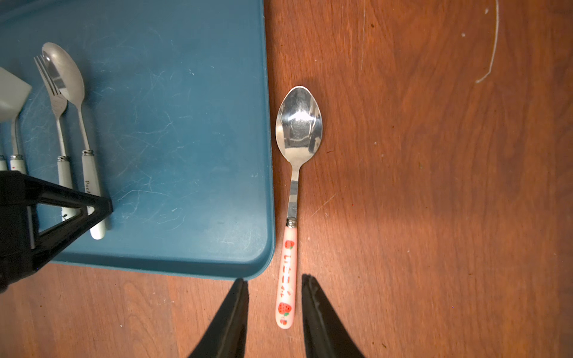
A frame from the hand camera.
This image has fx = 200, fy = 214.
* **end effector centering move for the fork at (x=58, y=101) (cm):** left by 22.8 and up by 6.0
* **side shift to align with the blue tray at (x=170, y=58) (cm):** left by 9.5
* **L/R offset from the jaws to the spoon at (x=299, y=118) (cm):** right by 1.4
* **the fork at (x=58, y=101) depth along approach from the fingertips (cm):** 15.3
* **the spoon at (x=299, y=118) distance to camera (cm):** 14.0
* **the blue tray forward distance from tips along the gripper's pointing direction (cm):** 13.5
